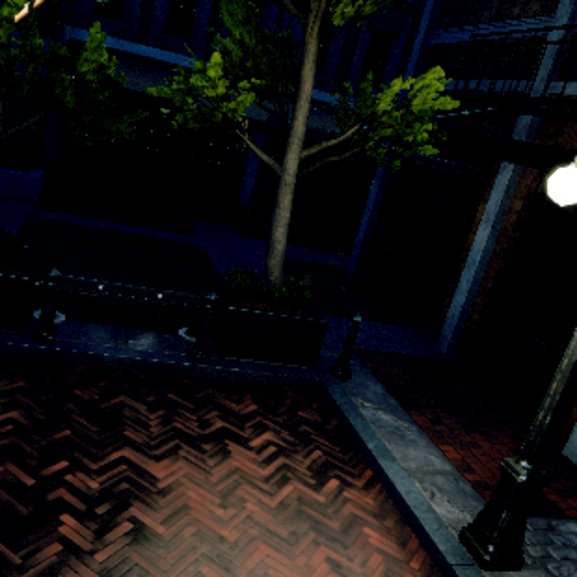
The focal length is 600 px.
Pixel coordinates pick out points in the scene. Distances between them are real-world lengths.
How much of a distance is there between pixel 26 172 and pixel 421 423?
10261 mm

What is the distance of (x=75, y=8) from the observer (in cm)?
1322

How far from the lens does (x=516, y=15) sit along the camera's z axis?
9.80 m

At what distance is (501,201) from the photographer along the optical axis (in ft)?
30.1

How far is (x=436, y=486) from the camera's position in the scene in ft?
19.1

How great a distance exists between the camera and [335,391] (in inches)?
287

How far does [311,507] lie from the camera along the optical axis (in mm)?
5204

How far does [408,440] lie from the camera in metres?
6.60

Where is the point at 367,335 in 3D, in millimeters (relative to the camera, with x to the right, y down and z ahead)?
(1229, 781, 9697)

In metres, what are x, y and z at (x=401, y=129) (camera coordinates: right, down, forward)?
(1.28, -1.85, 7.18)

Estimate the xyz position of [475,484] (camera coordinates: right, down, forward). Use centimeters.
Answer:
(185, 199, 612)

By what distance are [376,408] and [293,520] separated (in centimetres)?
247

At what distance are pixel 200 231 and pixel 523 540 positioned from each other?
10446 mm

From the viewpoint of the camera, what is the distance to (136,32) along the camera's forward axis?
13579mm

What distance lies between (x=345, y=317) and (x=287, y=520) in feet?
18.9

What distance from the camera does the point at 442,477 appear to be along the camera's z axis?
237 inches

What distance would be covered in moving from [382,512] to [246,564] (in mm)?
1595

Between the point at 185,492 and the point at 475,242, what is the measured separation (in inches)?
254
